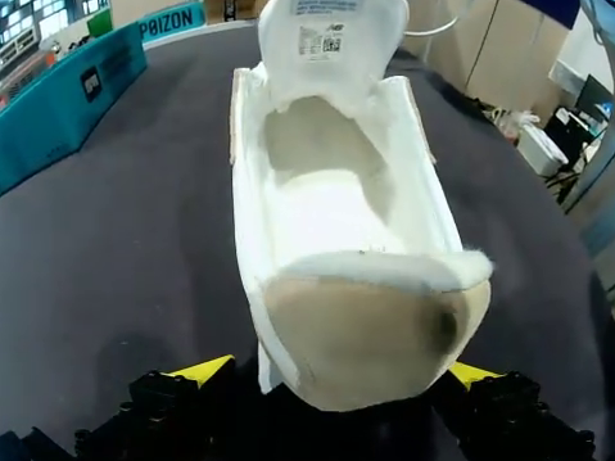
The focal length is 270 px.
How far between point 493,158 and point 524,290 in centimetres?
18.3

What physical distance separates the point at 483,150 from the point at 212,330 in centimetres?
34.5

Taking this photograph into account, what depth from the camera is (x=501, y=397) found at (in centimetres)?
5.2

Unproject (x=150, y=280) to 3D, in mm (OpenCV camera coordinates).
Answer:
(-115, 33, 171)

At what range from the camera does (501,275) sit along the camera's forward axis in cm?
17.5

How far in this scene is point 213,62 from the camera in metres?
0.450

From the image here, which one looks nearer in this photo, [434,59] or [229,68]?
[229,68]

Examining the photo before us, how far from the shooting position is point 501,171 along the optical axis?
0.257 m

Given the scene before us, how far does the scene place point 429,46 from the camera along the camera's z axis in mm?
1612

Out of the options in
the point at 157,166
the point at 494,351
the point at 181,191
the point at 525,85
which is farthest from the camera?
the point at 525,85

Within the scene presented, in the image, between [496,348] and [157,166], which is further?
[157,166]

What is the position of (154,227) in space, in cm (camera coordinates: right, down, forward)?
(-12.7, -0.5, 20.0)

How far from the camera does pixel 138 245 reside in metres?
0.189

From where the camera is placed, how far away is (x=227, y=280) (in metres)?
0.173

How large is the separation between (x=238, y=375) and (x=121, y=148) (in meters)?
0.307

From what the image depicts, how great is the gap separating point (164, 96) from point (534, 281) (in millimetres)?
533

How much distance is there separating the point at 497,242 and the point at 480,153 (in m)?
0.140

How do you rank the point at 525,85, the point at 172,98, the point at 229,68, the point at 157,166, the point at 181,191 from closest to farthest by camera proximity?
1. the point at 181,191
2. the point at 157,166
3. the point at 172,98
4. the point at 229,68
5. the point at 525,85

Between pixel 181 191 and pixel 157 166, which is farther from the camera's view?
pixel 157 166

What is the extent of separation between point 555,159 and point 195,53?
2.319 metres

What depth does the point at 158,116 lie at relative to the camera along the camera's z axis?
316mm

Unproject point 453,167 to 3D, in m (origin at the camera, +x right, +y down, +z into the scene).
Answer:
(0.151, -0.070, 0.250)

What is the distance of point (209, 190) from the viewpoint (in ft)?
0.730
